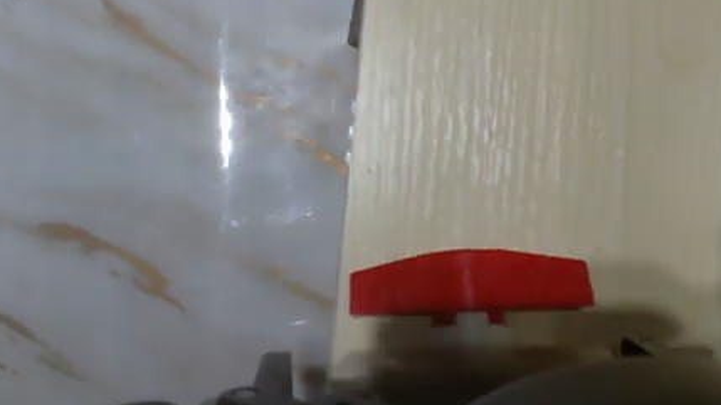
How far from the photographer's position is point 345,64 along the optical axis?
510mm

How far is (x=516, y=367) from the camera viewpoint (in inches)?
9.83

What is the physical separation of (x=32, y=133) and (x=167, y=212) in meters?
0.103

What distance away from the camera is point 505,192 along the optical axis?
0.820 feet

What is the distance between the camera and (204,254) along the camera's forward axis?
50.3cm

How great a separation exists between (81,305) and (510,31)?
36.2cm

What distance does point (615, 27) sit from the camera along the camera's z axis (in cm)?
25.3

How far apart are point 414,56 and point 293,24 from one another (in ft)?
0.904

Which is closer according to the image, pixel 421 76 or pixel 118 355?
pixel 421 76

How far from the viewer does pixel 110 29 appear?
0.498 meters

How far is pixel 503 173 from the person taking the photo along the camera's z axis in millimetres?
250

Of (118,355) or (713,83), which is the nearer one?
(713,83)

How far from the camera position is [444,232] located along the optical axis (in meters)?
0.249

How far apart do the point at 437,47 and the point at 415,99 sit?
1.9 cm

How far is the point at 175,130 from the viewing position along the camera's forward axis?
19.74 inches

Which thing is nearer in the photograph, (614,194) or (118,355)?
(614,194)

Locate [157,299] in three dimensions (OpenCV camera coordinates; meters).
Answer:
(-0.135, 0.065, 0.501)

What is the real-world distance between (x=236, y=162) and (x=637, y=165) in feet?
1.004

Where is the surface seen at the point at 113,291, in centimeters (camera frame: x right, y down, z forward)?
(-16.4, 5.9, 49.9)

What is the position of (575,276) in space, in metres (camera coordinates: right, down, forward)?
(0.064, 0.022, 0.231)
